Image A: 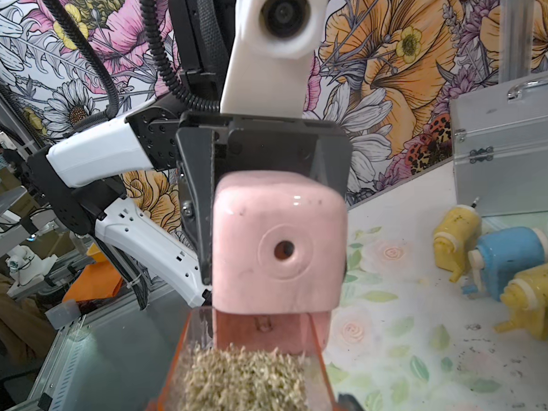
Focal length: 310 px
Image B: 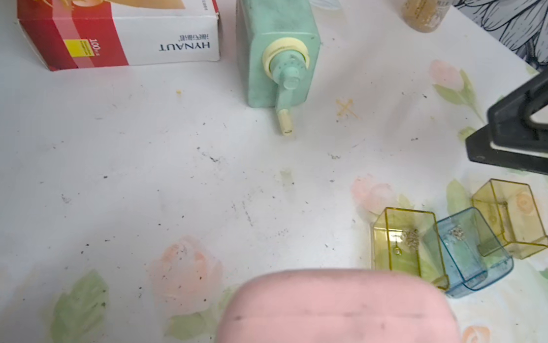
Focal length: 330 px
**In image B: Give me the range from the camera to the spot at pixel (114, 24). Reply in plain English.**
28.8 centimeters.

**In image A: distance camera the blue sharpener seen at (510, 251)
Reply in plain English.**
Looks like 42.7 centimeters.

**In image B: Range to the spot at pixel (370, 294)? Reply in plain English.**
About 6.5 centimeters from the camera.

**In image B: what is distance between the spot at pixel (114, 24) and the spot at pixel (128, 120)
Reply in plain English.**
About 6.5 centimeters apart.

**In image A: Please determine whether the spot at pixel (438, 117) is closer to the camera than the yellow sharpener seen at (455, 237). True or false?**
False.

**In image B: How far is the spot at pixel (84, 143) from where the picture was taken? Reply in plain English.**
28.3 centimeters, roughly.

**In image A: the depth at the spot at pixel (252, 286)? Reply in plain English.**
Its depth is about 11.7 centimeters.

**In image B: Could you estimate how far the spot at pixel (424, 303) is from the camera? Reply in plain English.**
About 6.3 centimeters.

